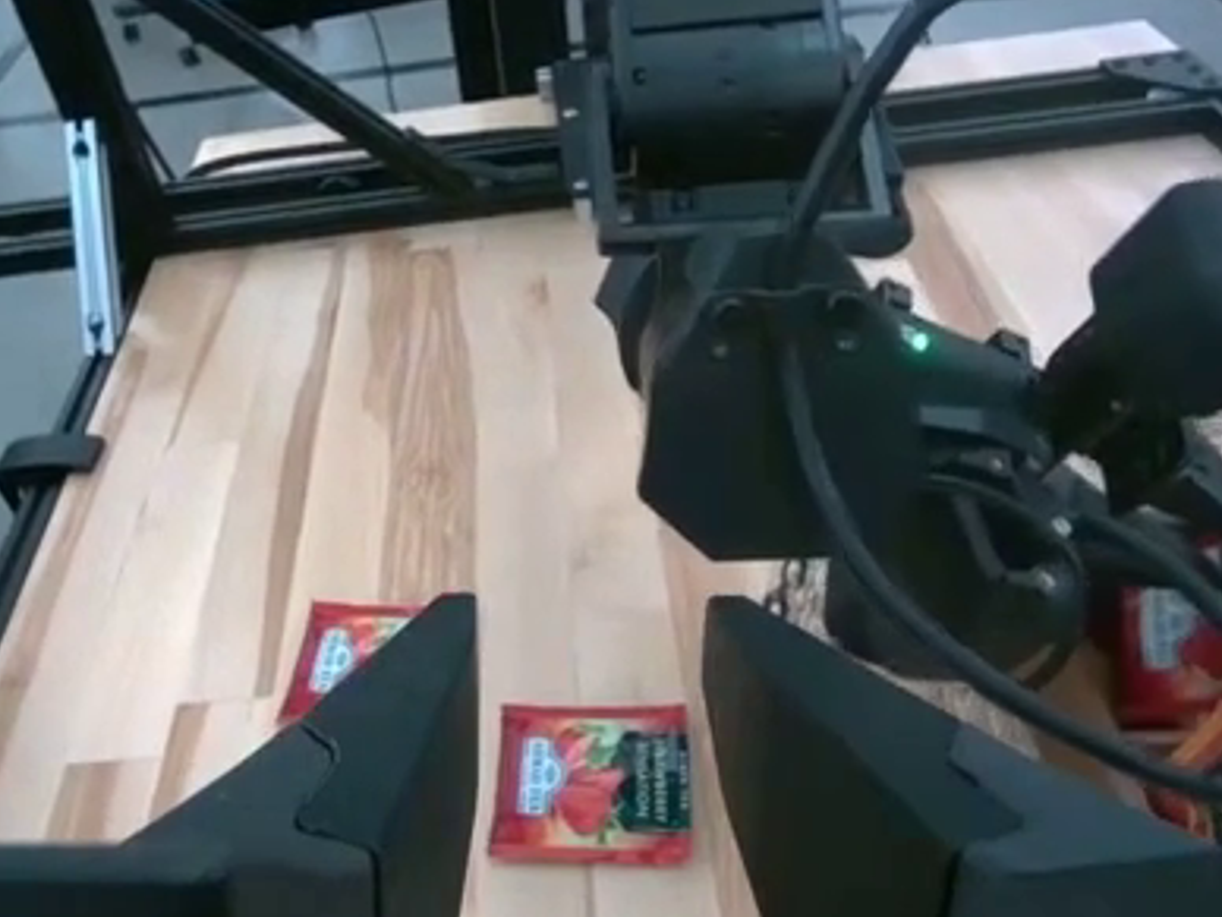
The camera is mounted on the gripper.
Ignore everything else; how wide is the red sachet at (593, 805), in cm? Leave out the unit.
7.3
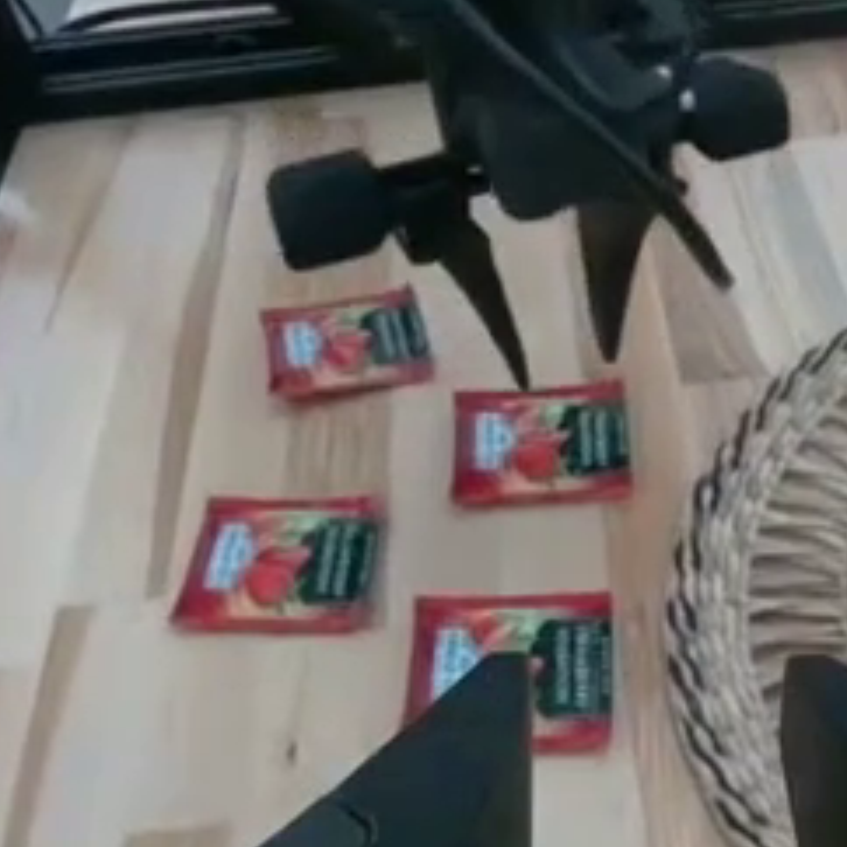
Ignore everything else; how wide is the red strawberry tea sachet at (278, 579), in cm? Leave out the unit.
7.6
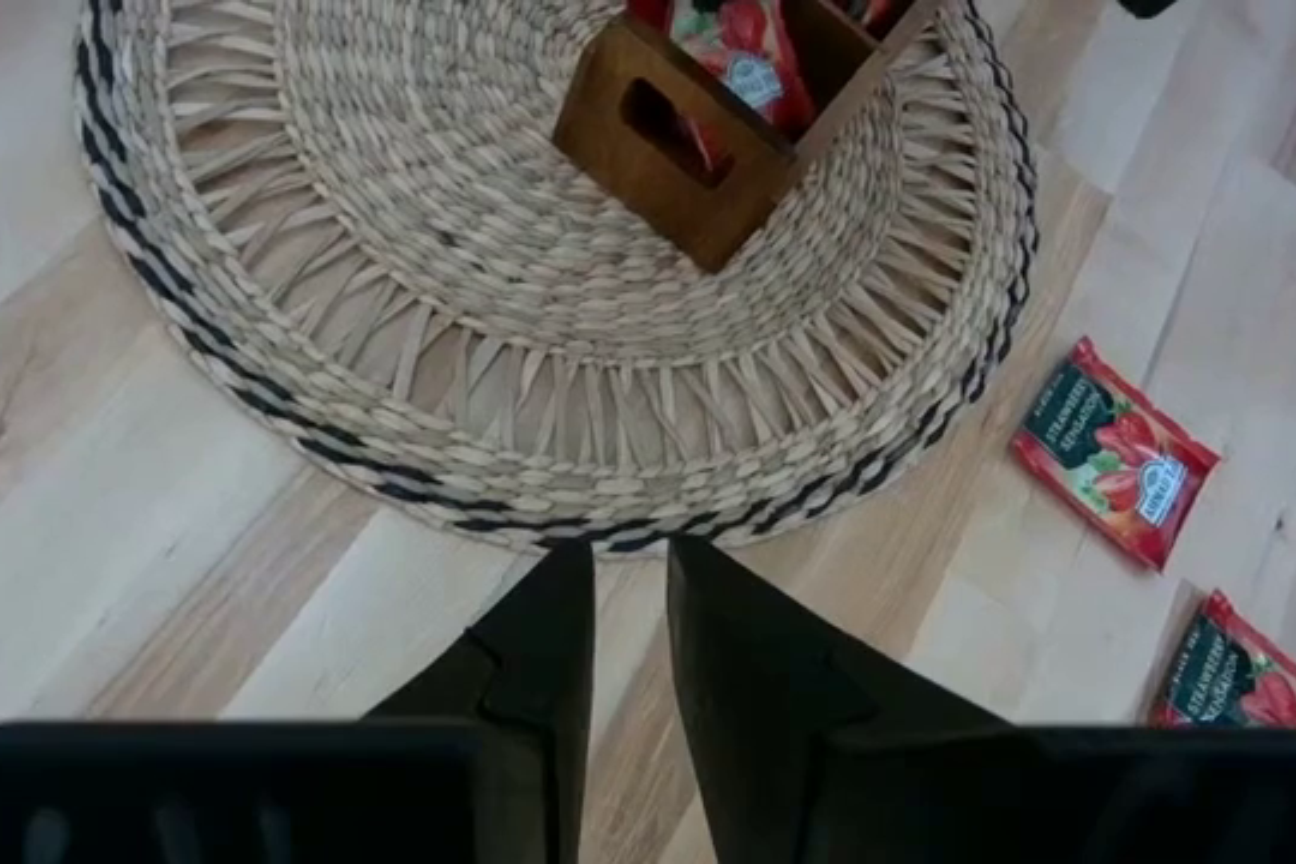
Ignore everything else; how wide is the red tea sachet at (1100, 445), in cm? Leave out the unit.
7.3
